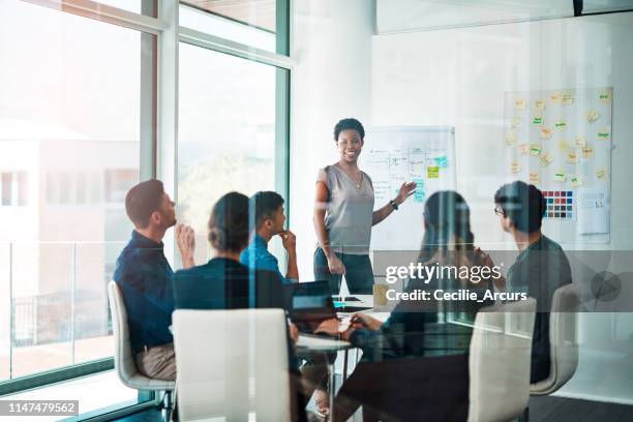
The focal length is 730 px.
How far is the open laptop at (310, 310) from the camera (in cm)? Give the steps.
Opposite edges: (310, 281), (310, 333)
True size ≈ 21.0 cm
Size in pixels = 333 - 281 = 52 px
Depth = focal length * true size / size in pixels = 730 * 21.0 / 52 = 294.8 cm
